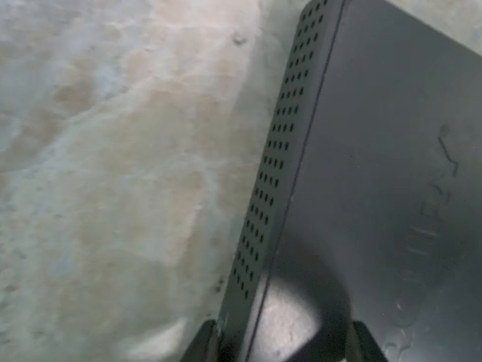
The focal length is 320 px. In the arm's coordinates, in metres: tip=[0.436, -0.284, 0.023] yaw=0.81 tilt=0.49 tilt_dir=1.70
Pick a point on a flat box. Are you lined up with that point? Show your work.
Flat box: at (399, 155)
Where the gripper would land: (276, 338)
Offset right in the picture ~ 0.037 m
Offset up in the picture ~ 0.049 m
Picture right, in the arm's axes = (cos(yaw), sin(yaw)) = (cos(0.81), sin(0.81)) = (0.689, 0.724)
Picture up, in the arm's axes = (-sin(yaw), cos(yaw)) = (-0.724, 0.689)
Move = offset right * picture right + offset up * picture up = 0.037 * (0.689, 0.724) + 0.049 * (-0.724, 0.689) = (-0.010, 0.061) m
Goal = tip + move = (0.436, -0.284) + (-0.010, 0.061) = (0.426, -0.223) m
Distance to move = sqrt((-0.010)**2 + 0.061**2) = 0.062 m
Lined up (within 0.02 m)? 0.062 >= 0.02, so no
